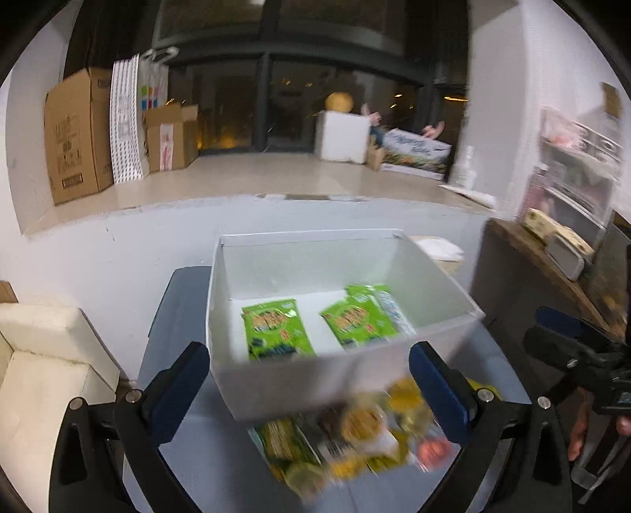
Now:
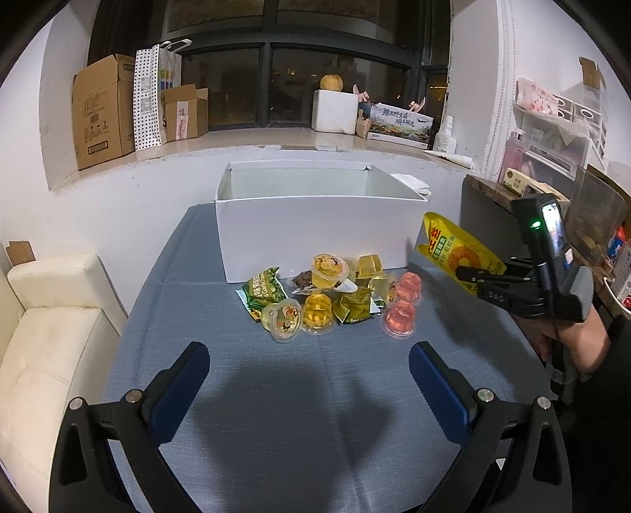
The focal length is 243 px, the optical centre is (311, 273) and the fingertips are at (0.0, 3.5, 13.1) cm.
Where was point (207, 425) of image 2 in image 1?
out of view
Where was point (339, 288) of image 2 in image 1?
[375, 446]
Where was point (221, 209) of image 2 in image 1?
[220, 378]
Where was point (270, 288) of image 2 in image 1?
[293, 449]
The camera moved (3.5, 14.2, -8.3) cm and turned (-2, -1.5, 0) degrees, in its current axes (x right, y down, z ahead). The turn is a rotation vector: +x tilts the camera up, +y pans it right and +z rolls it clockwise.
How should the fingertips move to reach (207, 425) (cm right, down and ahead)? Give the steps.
Same point in image 1: out of view, so can't triangulate
Estimated depth ≈ 17.1 cm
Right of the camera ≈ -9.3 cm
Down from the camera ≈ 13.6 cm
Offset = (right, down, depth) − fingertips = (-9.3, 13.6, 17.1) − (0.0, 3.5, 13.1) = (-9.3, 10.1, 4.0) cm
Between the fingers? no
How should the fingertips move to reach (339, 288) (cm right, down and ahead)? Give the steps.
Same point in image 1: (375, 446)
Lens distortion: too large to triangulate
Estimated depth ≈ 27.0 cm
Right of the camera = (x − centre x) × depth ÷ focal length = (339 − 311) × 27.0 ÷ 243 = 3.1 cm
Down from the camera = (y − centre y) × depth ÷ focal length = (288 − 273) × 27.0 ÷ 243 = 1.7 cm
Offset = (right, down, depth) − fingertips = (3.1, 1.7, 27.0) − (0.0, 3.5, 13.1) = (3.1, -1.8, 13.9) cm
Between the fingers? no
